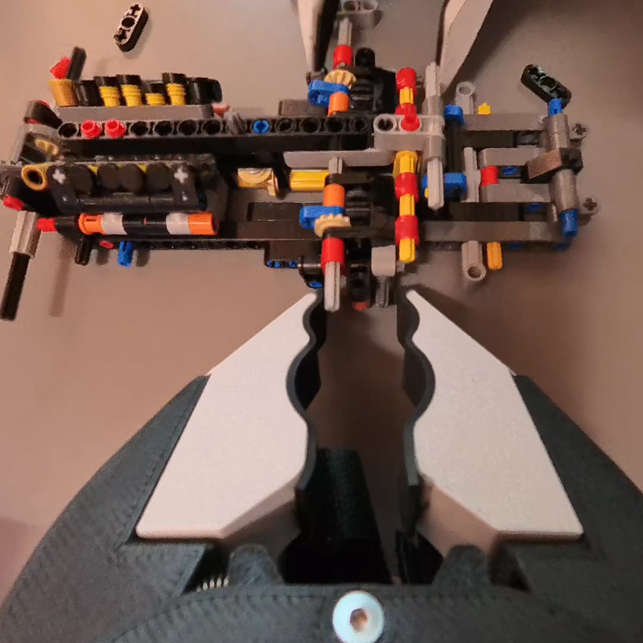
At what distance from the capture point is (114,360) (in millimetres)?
160

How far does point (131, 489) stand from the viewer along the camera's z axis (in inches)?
2.82

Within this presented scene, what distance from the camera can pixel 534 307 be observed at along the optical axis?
0.145 meters

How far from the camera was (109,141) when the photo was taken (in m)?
0.150

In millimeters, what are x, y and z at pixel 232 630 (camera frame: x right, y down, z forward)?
(-10, 37, 48)

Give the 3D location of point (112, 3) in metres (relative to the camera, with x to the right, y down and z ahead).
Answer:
(-0.094, -0.146, 0.207)

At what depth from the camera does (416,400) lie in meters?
0.103

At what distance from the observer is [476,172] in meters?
0.151

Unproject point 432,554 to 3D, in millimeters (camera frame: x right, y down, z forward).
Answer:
(37, 77, 127)

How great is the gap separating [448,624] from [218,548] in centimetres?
3.5

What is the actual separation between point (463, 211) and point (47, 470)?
6.82 inches

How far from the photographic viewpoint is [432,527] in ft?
0.224

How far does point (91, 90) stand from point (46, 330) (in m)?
0.089

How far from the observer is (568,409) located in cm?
13.4

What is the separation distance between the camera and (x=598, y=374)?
13.6 centimetres
